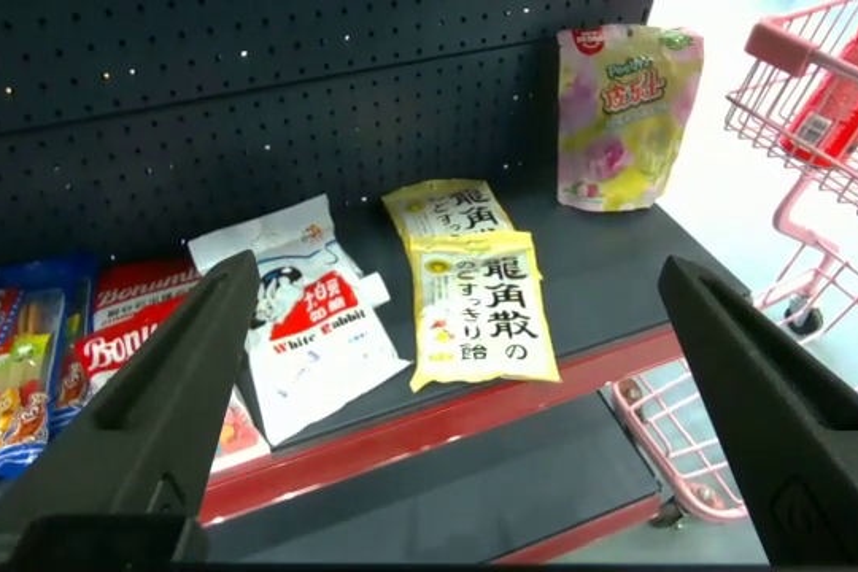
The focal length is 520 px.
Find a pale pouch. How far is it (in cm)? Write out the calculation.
Location: (626, 110)
Edge pixels: (558, 118), (687, 118)
Size in pixels = 687 - 558 = 129 px
True size ≈ 14.8 cm
Depth = focal length × true size / size in pixels = 520 × 14.8 / 129 = 59.7 cm
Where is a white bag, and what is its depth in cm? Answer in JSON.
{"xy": [305, 318], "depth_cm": 47.2}
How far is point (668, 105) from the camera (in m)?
0.59
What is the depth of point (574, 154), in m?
0.61
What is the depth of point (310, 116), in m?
0.54
